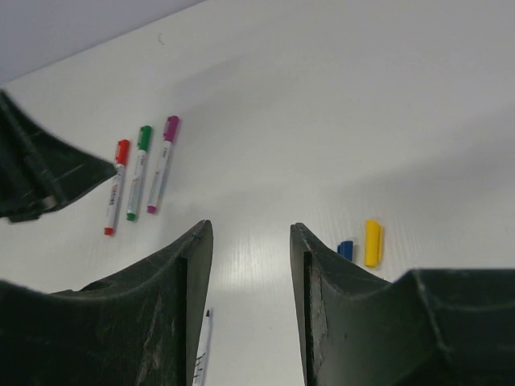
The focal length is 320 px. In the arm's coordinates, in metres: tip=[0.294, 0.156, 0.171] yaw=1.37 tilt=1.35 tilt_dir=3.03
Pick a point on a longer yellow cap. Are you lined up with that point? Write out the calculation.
Longer yellow cap: pixel (372, 242)
Spot straight below the gripper: (326, 281)
Error right in the picture ≈ 0.044 m
Error up in the picture ≈ 0.030 m
Picture right, in the arm's axes = (cos(yaw), sin(yaw)) = (cos(1.37), sin(1.37)) = (0.199, 0.980)
Picture up, in the arm's axes = (-sin(yaw), cos(yaw)) = (-0.980, 0.199)
Move = error right × picture right + error up × picture up = 0.044 × (0.199, 0.980) + 0.030 × (-0.980, 0.199) = (-0.021, 0.049) m
New position = tip + move = (0.294, 0.156) + (-0.021, 0.049) = (0.273, 0.205) m
Distance to move = √((-0.021)² + 0.049²) = 0.053 m
Lined up (within 0.02 m)? 0.053 ≥ 0.02, so no
